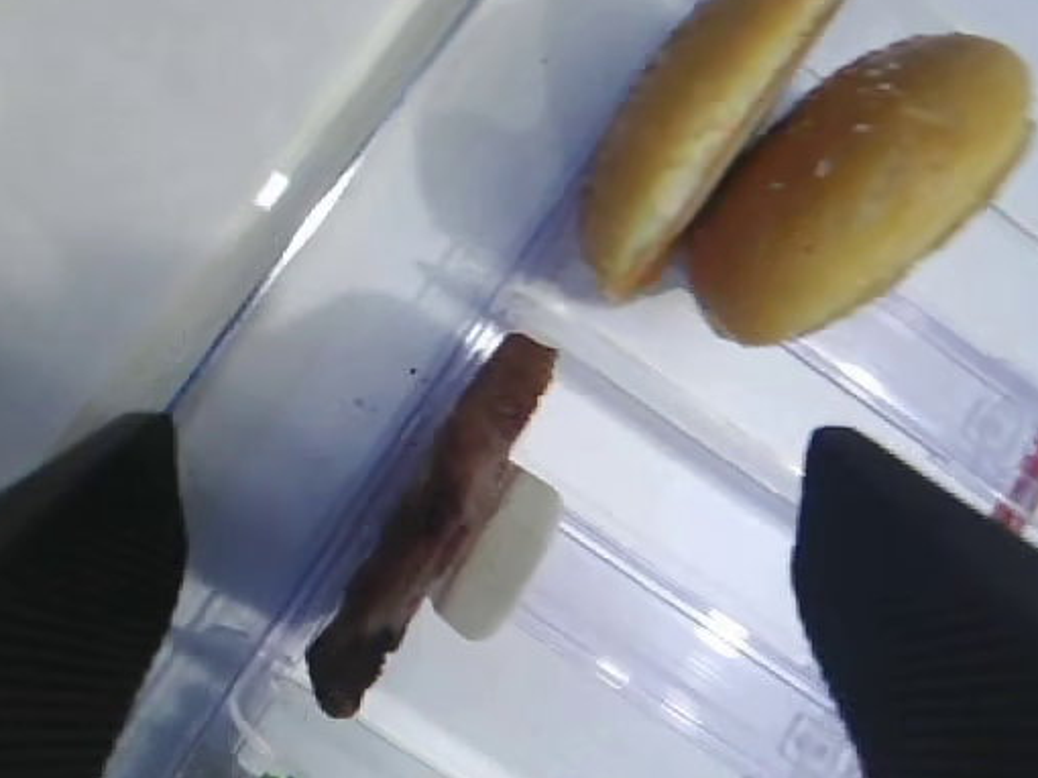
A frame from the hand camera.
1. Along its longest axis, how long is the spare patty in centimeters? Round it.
9cm
